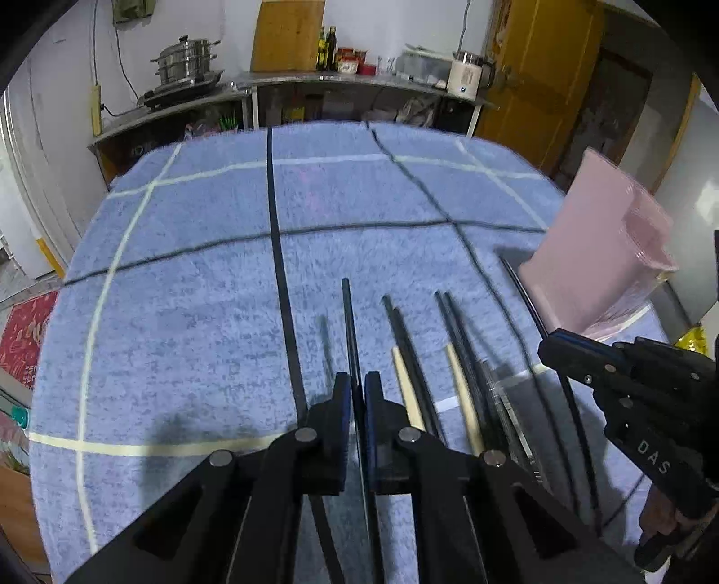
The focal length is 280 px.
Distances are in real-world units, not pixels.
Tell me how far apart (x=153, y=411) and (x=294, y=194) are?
9.05 inches

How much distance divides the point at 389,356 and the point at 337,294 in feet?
0.182

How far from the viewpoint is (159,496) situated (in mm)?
97

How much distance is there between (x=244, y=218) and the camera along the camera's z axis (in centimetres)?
22.9

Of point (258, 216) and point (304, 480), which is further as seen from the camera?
point (258, 216)

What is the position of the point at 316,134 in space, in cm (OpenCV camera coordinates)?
(-6.0, -26.8, 36.1)

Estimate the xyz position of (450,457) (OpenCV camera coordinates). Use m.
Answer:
(0.027, 0.043, 0.068)

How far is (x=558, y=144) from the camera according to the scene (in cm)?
126.4

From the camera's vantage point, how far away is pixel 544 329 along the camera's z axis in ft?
0.641

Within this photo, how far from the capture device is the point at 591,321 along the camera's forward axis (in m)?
0.163

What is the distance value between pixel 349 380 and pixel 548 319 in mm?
192

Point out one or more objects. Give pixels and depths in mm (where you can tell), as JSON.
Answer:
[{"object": "blue cloth", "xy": [202, 292], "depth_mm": 178}, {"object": "pink basket", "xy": [602, 265]}, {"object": "yellow door", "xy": [548, 72]}, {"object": "black chopstick", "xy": [348, 314]}, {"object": "steamer pot", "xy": [187, 61]}]

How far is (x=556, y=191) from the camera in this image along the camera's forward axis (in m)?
0.381

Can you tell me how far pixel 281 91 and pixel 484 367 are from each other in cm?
142.0

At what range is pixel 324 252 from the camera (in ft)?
0.696

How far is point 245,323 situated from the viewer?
169 mm

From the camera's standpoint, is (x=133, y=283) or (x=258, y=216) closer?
(x=133, y=283)

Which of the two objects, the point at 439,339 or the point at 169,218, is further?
the point at 169,218
